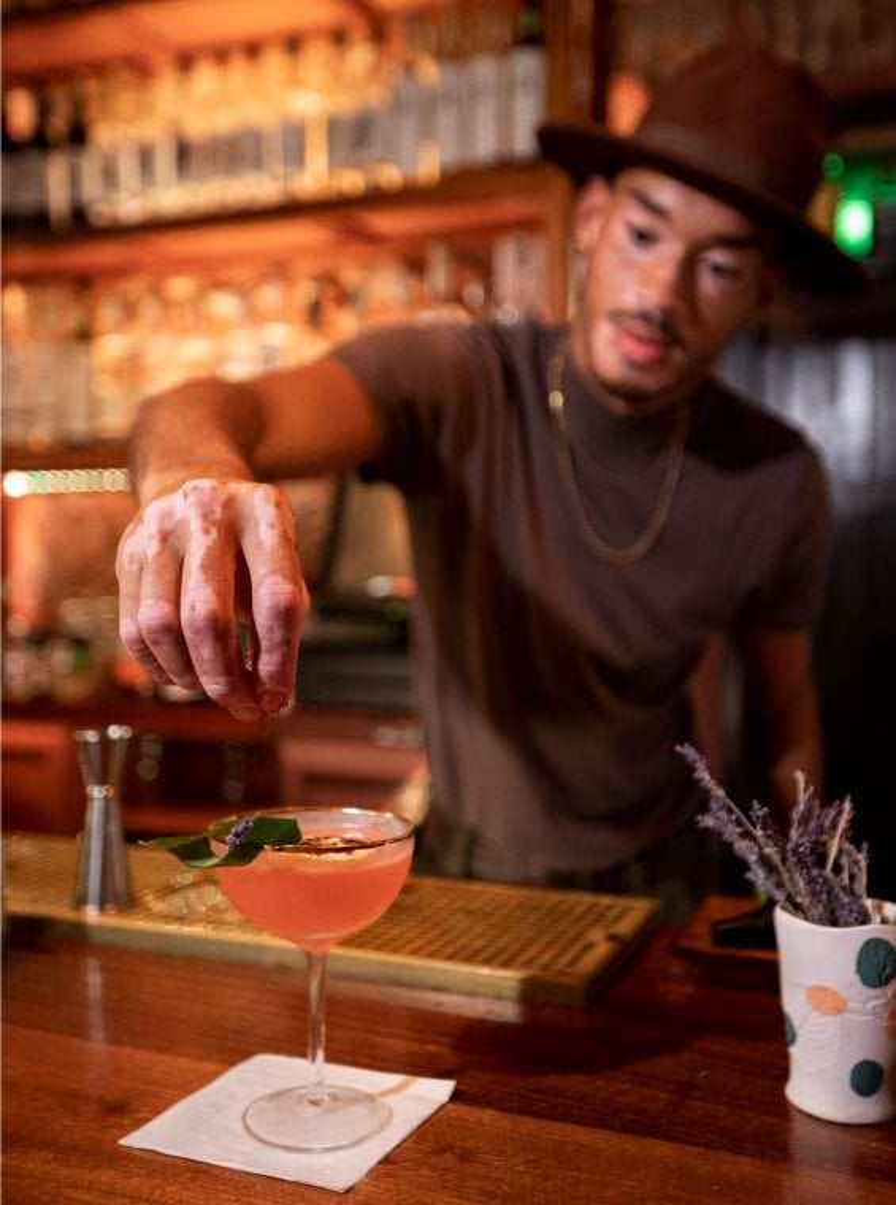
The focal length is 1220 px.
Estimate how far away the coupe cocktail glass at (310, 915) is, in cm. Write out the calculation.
Endpoints: (313, 810), (313, 1152)
Real span ≈ 24.2 cm
Span in pixels = 1152 - 810 = 342 px
Depth = focal length * real span / span in pixels = 1220 * 24.2 / 342 = 86.3 cm
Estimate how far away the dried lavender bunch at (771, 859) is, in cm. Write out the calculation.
Endpoints: (678, 748), (868, 920)
Real span ≈ 18.5 cm
Span in pixels = sqrt((868 - 678)^2 + (920 - 748)^2) = 256 px
Depth = focal length * real span / span in pixels = 1220 * 18.5 / 256 = 88.2 cm
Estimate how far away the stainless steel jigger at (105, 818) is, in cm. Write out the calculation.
Endpoints: (104, 727), (102, 911)
Real span ≈ 18.9 cm
Span in pixels = sqrt((104 - 102)^2 + (911 - 727)^2) = 184 px
Depth = focal length * real span / span in pixels = 1220 * 18.9 / 184 = 125.3 cm
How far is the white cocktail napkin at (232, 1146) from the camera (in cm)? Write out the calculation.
Endpoints: (121, 1144), (453, 1082)
Real span ≈ 23.1 cm
Span in pixels = sqrt((453 - 121)^2 + (1144 - 1082)^2) = 338 px
Depth = focal length * real span / span in pixels = 1220 * 23.1 / 338 = 83.4 cm
